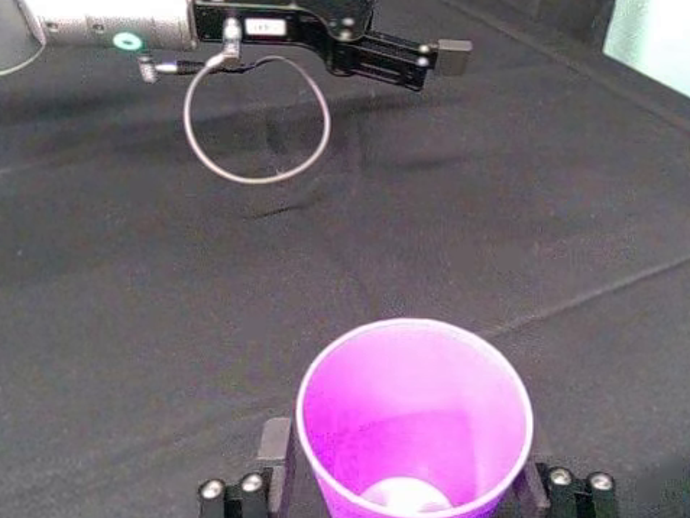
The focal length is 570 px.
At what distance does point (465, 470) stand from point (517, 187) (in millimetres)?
238

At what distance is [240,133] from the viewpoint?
0.439m

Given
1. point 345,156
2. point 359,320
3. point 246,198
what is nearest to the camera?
point 359,320

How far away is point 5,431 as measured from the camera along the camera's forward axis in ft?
0.815

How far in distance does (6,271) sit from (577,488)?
316 mm

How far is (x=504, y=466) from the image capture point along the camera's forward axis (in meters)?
0.166

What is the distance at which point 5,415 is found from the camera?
255 mm

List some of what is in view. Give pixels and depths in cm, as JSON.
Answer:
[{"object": "smooth tapered purple plastic cup", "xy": [412, 405], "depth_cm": 18.7}]

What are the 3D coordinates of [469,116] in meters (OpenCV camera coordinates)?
(0.101, -0.115, 0.456)

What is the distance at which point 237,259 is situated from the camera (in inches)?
13.01

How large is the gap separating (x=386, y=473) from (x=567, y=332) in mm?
130

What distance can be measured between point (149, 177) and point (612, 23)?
2.552ft

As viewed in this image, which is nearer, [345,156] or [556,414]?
[556,414]

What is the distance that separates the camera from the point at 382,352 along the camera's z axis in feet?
0.586

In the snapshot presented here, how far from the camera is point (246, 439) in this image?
0.243m

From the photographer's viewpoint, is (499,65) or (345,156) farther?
(499,65)

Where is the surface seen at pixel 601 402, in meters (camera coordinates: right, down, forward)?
(0.114, 0.064, 0.249)

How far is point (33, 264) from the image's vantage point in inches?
13.07
